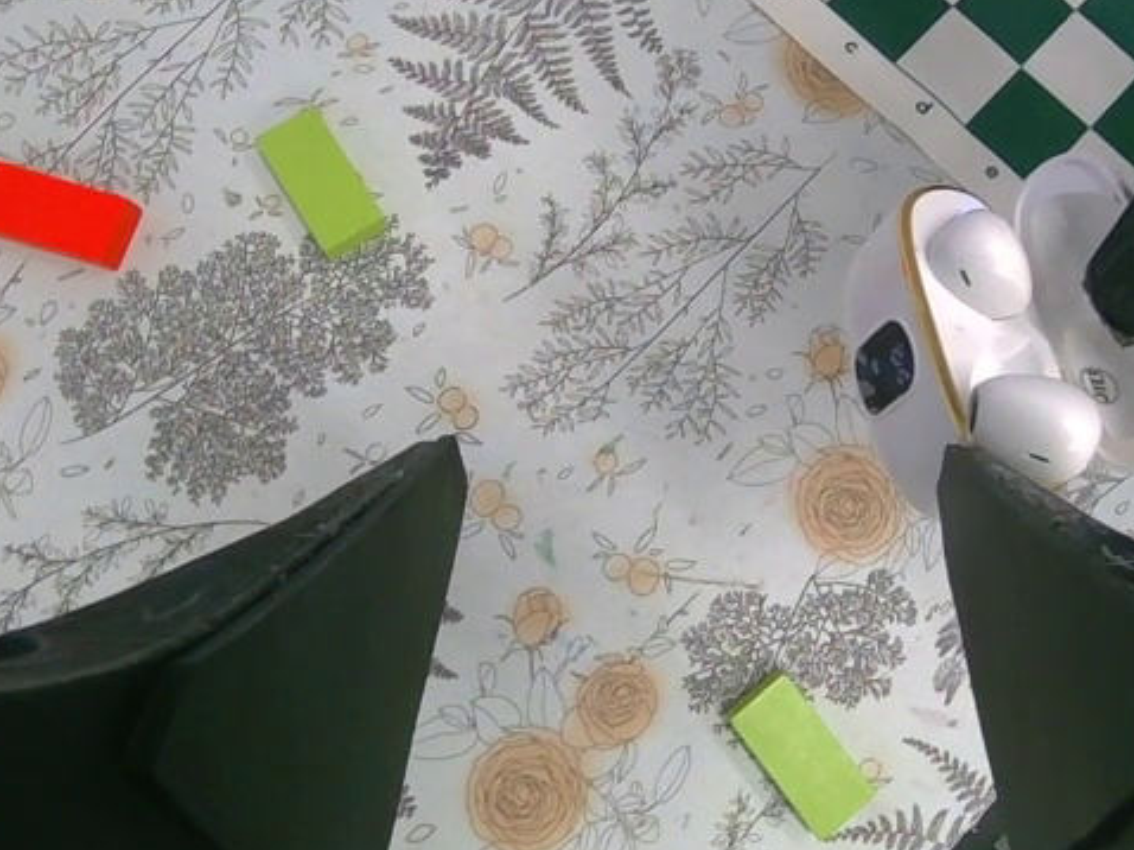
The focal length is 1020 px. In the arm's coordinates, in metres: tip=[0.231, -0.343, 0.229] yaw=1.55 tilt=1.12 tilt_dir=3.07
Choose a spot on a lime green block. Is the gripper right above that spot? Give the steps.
Lime green block: at (807, 765)
Spot straight below the gripper: (632, 542)
Error right in the picture ≈ 0.060 m
Error up in the picture ≈ -0.073 m
Picture right, in the arm's axes = (cos(yaw), sin(yaw)) = (cos(1.55), sin(1.55)) = (0.021, 1.000)
Picture up, in the arm's axes = (-sin(yaw), cos(yaw)) = (-1.000, 0.021)
Move = error right × picture right + error up × picture up = 0.060 × (0.021, 1.000) + (-0.073) × (-1.000, 0.021) = (0.074, 0.058) m
Target = tip + move = (0.231, -0.343) + (0.074, 0.058) = (0.305, -0.285) m
Length of the move = √(0.074² + 0.058²) = 0.094 m
Lined up (within 0.02 m)? 0.094 ≥ 0.02, so no
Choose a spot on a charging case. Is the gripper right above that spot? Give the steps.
Charging case: at (933, 350)
Spot straight below the gripper: (632, 542)
Error right in the picture ≈ 0.036 m
Error up in the picture ≈ 0.018 m
Picture right, in the arm's axes = (cos(yaw), sin(yaw)) = (cos(1.55), sin(1.55)) = (0.021, 1.000)
Picture up, in the arm's axes = (-sin(yaw), cos(yaw)) = (-1.000, 0.021)
Move = error right × picture right + error up × picture up = 0.036 × (0.021, 1.000) + 0.018 × (-1.000, 0.021) = (-0.017, 0.036) m
Target = tip + move = (0.231, -0.343) + (-0.017, 0.036) = (0.214, -0.307) m
Length of the move = √((-0.017)² + 0.036²) = 0.040 m
Lined up (within 0.02 m)? 0.040 ≥ 0.02, so no
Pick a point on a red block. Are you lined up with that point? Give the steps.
Red block: at (32, 207)
Spot straight below the gripper: (632, 542)
Error right in the picture ≈ -0.209 m
Error up in the picture ≈ 0.111 m
Picture right, in the arm's axes = (cos(yaw), sin(yaw)) = (cos(1.55), sin(1.55)) = (0.021, 1.000)
Picture up, in the arm's axes = (-sin(yaw), cos(yaw)) = (-1.000, 0.021)
Move = error right × picture right + error up × picture up = -0.209 × (0.021, 1.000) + 0.111 × (-1.000, 0.021) = (-0.115, -0.207) m
Target = tip + move = (0.231, -0.343) + (-0.115, -0.207) = (0.116, -0.550) m
Length of the move = √((-0.115)² + (-0.207)²) = 0.237 m
Lined up (within 0.02 m)? 0.237 ≥ 0.02, so no
